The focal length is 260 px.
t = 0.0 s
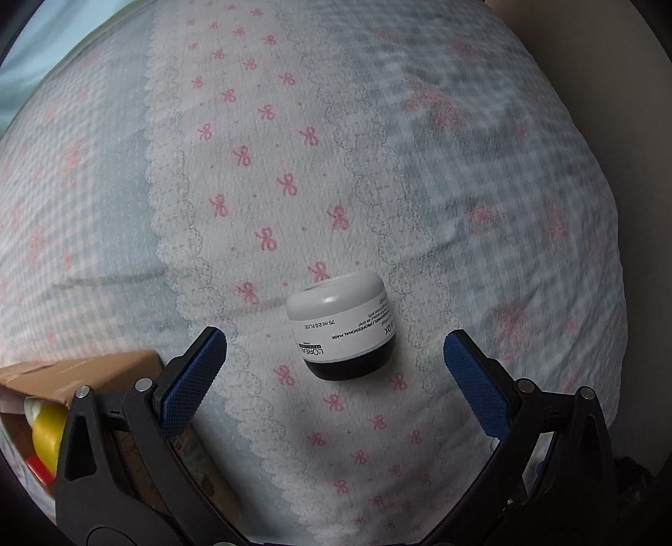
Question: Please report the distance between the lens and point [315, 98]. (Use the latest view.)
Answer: From where the picture was taken, point [315, 98] is about 16.7 centimetres away.

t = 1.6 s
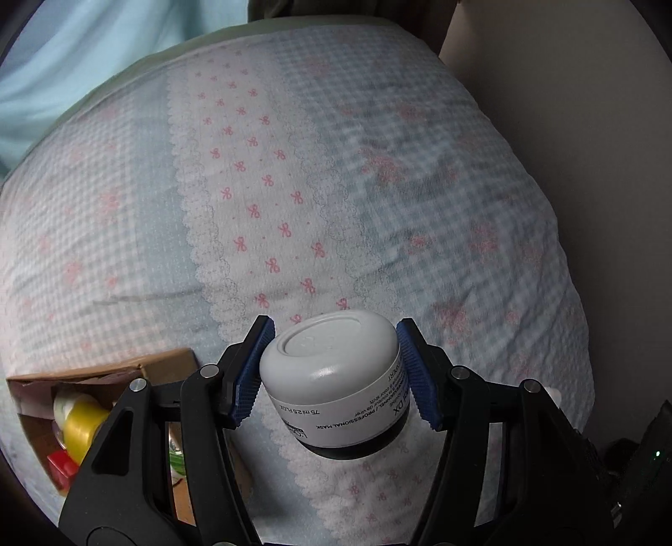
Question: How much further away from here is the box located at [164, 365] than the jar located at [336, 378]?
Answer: The depth of the box located at [164, 365] minus the depth of the jar located at [336, 378] comes out to 9.0 centimetres.

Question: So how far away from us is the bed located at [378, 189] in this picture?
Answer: From the lens, the bed located at [378, 189] is about 28.4 centimetres away.

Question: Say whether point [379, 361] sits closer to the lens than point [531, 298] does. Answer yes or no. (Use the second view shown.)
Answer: Yes.

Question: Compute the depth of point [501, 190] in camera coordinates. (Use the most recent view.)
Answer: Point [501, 190] is at a depth of 31.0 centimetres.

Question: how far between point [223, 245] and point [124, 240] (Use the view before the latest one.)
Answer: The vector from point [223, 245] to point [124, 240] has a length of 8.9 centimetres.

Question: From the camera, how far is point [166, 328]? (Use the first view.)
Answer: The camera is separated from point [166, 328] by 15.2 centimetres.

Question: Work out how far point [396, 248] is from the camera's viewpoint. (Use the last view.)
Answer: Point [396, 248] is at a depth of 27.4 centimetres.

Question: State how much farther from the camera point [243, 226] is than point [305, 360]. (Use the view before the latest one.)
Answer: Seen from the camera, point [243, 226] lies further off than point [305, 360] by about 3.1 centimetres.

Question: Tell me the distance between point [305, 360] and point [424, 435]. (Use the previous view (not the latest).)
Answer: The segment joining point [305, 360] and point [424, 435] has a length of 13.3 centimetres.

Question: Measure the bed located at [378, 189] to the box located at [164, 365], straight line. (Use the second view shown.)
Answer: From the bed located at [378, 189] to the box located at [164, 365] it is 27.5 centimetres.

